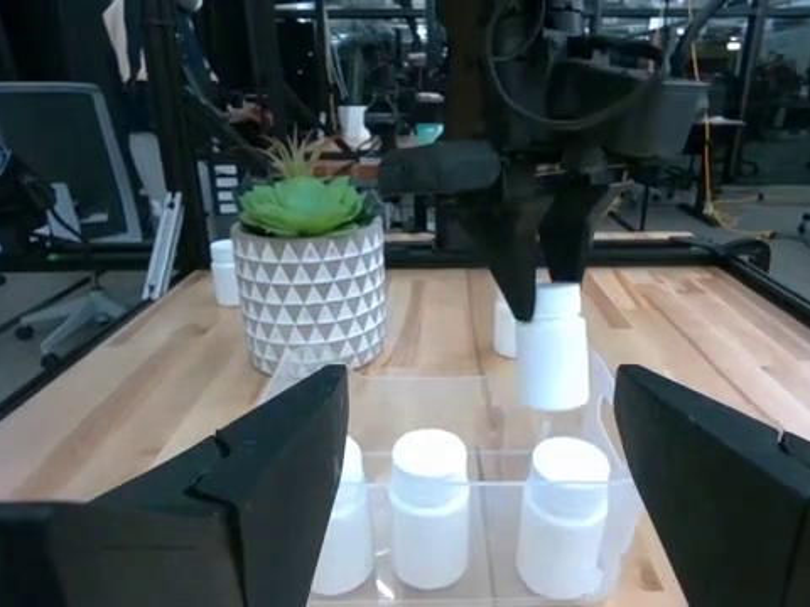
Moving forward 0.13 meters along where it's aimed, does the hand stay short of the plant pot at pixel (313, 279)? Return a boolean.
True
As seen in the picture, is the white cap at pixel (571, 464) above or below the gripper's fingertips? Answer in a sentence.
In the picture, the white cap at pixel (571, 464) is below the gripper's fingertips.
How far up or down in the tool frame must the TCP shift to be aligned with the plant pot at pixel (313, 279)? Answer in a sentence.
Shift 0.080 meters down.
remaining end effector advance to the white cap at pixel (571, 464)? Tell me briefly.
About 0.112 meters, forward only.
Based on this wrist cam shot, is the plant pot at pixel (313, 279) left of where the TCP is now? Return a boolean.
True
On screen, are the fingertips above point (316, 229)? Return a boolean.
False.
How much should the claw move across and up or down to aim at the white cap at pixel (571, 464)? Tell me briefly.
Roughly 0.047 meters right and 0.100 meters down.
